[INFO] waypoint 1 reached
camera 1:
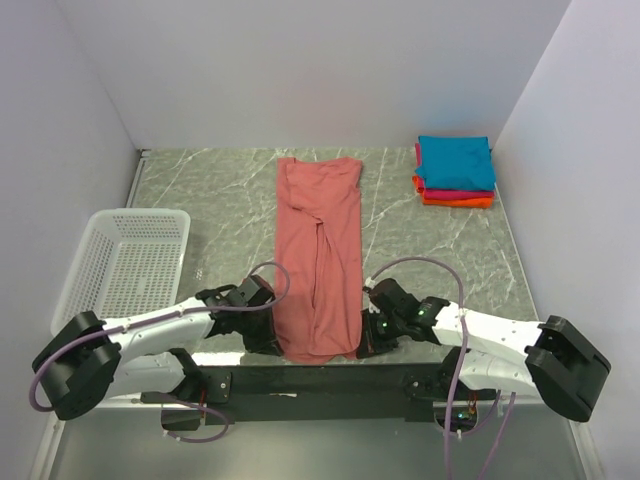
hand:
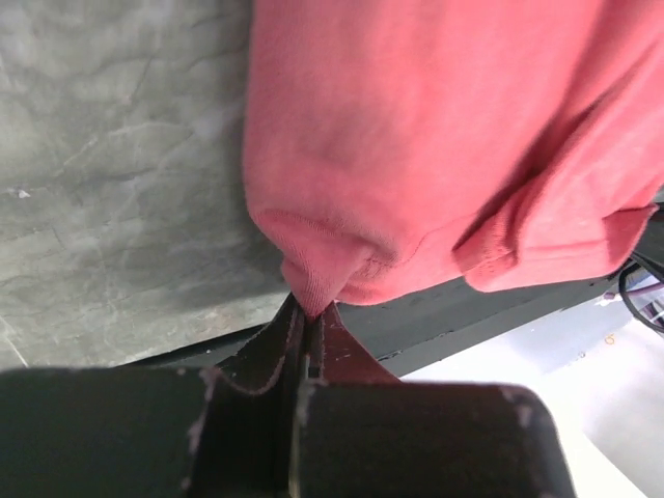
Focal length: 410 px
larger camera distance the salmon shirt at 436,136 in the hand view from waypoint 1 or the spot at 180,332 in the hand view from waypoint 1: The spot at 180,332 in the hand view from waypoint 1.
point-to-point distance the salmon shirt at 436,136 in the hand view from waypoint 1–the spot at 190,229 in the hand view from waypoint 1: 74 mm.
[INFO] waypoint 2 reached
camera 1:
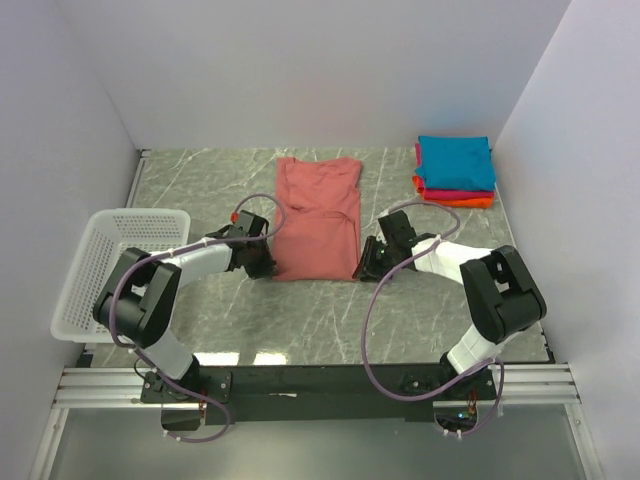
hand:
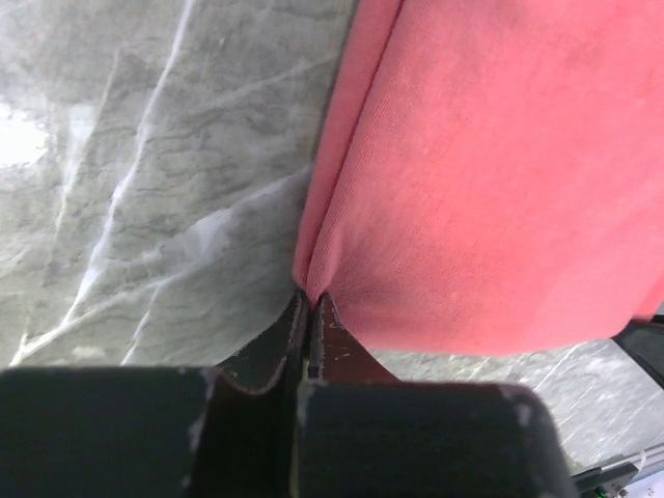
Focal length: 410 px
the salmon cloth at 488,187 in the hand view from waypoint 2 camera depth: 148 mm.
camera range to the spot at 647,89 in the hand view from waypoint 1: 129 mm.
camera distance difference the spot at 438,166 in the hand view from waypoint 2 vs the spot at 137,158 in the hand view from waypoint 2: 30 mm.
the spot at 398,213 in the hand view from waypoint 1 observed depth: 131 mm.
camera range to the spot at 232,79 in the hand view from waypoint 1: 86 mm.
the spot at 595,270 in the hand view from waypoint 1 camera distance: 198 mm.
